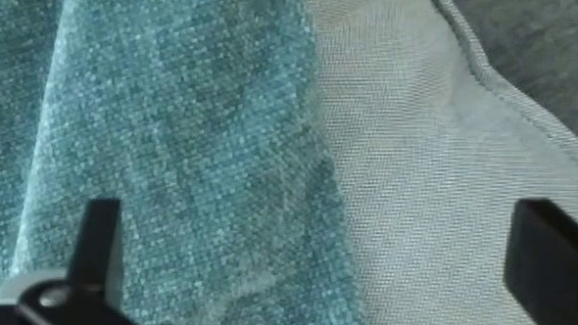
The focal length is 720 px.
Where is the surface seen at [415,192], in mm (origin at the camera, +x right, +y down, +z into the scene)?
(51, 12, 305)

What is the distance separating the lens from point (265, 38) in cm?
27.8

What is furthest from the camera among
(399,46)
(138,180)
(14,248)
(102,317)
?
(399,46)

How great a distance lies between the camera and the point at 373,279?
0.977ft

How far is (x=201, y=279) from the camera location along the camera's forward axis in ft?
0.898

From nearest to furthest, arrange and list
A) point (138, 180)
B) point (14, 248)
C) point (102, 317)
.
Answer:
point (102, 317) < point (138, 180) < point (14, 248)

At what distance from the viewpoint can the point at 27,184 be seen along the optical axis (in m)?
0.294

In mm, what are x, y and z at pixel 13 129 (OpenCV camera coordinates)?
(-118, -14, 294)

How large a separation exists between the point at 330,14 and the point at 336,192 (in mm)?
78

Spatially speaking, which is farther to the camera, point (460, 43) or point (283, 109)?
point (460, 43)

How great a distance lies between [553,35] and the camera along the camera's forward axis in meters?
0.427

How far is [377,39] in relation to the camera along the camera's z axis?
1.053ft

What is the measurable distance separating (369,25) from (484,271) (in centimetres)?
11.3

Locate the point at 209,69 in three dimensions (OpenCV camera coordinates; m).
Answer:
(-0.030, -0.035, 0.266)

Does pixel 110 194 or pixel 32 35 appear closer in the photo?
pixel 110 194

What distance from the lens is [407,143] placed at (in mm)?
310

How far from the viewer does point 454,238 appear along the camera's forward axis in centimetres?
30.4

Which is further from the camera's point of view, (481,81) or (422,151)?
(481,81)

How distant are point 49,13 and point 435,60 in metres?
0.172

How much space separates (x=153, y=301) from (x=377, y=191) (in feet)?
0.332

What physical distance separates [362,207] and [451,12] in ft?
0.362

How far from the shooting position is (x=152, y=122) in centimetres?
26.4

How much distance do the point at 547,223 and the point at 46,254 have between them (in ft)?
0.605
